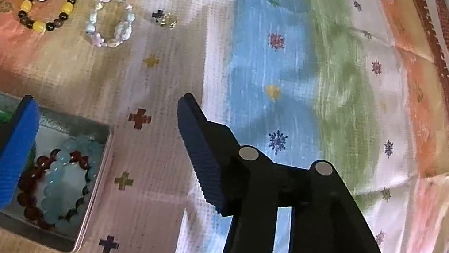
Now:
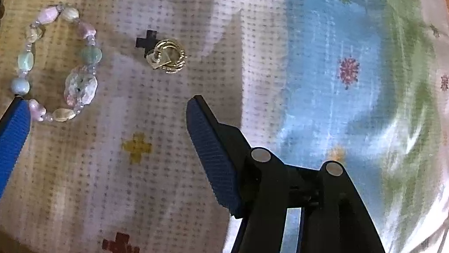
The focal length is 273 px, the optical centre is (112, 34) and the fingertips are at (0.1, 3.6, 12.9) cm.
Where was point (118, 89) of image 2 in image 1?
[142, 34]
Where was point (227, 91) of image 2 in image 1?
[198, 40]
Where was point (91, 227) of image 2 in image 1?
[124, 104]
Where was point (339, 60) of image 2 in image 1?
[268, 34]
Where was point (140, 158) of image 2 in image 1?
[152, 66]
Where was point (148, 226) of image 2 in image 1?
[157, 102]
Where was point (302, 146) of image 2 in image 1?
[246, 76]
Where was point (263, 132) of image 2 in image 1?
[219, 62]
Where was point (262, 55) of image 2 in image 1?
[219, 25]
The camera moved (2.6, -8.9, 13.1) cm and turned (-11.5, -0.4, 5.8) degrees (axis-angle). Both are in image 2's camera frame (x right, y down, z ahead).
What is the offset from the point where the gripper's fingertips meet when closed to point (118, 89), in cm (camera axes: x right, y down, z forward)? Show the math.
In image 1: (142, 34)
Lens distortion: small
With the camera's turn undone = (142, 34) rotated by (11.5, 0.4, -5.8) degrees = (142, -25)
Parallax in y = -25 − 89 = -114 px
Pixels from centre = -25 − 34 = -59 px
Depth = (focal length × move down − pixels from centre × move ahead) ÷ parallax = (273 × (-8.9) − (-59) × 13.1) ÷ (-114) = (-2429.7 − (-772.9)) ÷ (-114) = -1656.8 ÷ (-114) = 14.5 cm
Right of the camera = (x − centre x) × depth ÷ focal length = (118 − 112) × 14.5 ÷ 273 = 0.3 cm
Down from the camera = (y − centre y) × depth ÷ focal length = (89 − 34) × 14.5 ÷ 273 = 2.9 cm
Offset = (right, down, depth) − fingertips = (0.3, 2.9, 14.5) − (0.1, 3.6, 12.9) = (0.2, -0.7, 1.6) cm
If I closed now, would that point be between the fingertips? no
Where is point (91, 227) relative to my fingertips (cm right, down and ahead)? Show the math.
In image 1: (124, 104)
Lens distortion: too large to triangulate
Depth ≈ 11.7 cm
Right of the camera ≈ -1.1 cm
Down from the camera ≈ 10.1 cm
Offset = (right, down, depth) − fingertips = (-1.1, 10.1, 11.7) − (0.1, 3.6, 12.9) = (-1.2, 6.5, -1.2) cm
If I closed now, would that point be between the fingertips? no
